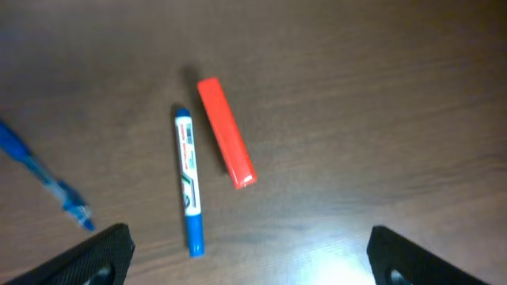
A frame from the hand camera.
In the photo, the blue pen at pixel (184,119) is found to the left of the gripper.
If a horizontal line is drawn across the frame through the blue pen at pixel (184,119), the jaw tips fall below it.
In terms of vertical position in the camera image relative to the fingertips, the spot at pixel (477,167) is further up.
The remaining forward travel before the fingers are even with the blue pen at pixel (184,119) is 6 inches.
